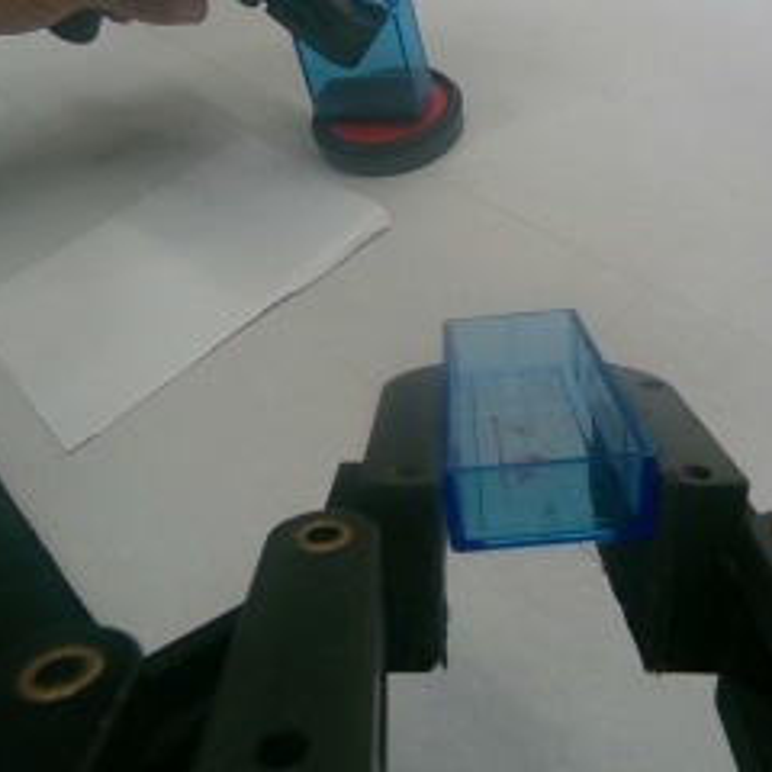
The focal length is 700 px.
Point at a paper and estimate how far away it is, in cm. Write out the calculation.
Location: (98, 326)
Endpoints: (16, 379), (311, 171)
Span in the image = sqrt((311 - 16)^2 + (379 - 171)^2) = 361 px
True span ≈ 14.6 cm
Depth = focal length * true span / span in the image = 700 * 14.6 / 361 = 28.3 cm
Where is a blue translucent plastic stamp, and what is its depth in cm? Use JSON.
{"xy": [551, 474], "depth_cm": 8.1}
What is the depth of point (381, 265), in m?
0.271
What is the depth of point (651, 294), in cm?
24.4
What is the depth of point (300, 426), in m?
0.231
